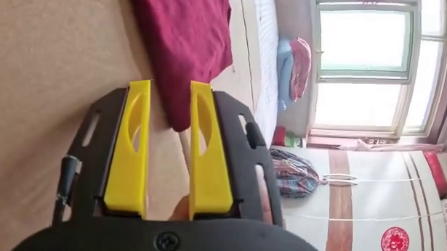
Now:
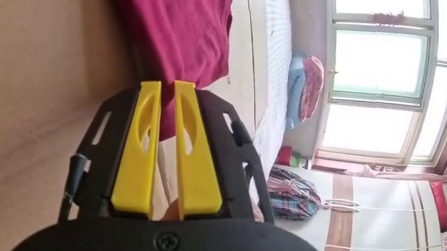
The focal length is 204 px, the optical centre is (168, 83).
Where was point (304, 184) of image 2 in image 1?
[301, 162]
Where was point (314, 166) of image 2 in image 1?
[308, 144]
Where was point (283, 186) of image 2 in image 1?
[281, 166]
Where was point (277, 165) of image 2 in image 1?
[273, 146]
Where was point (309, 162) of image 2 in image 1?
[304, 141]
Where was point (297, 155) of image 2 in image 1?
[291, 135]
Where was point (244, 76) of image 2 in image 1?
[241, 63]
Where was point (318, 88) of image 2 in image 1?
[307, 69]
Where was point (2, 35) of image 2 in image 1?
[42, 47]
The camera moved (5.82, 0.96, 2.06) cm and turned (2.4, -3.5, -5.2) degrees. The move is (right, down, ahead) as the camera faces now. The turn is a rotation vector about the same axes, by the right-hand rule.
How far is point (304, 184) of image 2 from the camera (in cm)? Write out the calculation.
In image 1: (301, 162)
Lens distortion: too large to triangulate
Depth by eye ≈ 238.0 cm
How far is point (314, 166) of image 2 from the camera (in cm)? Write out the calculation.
In image 1: (308, 144)
Lens distortion: too large to triangulate
Depth by eye ≈ 301.0 cm
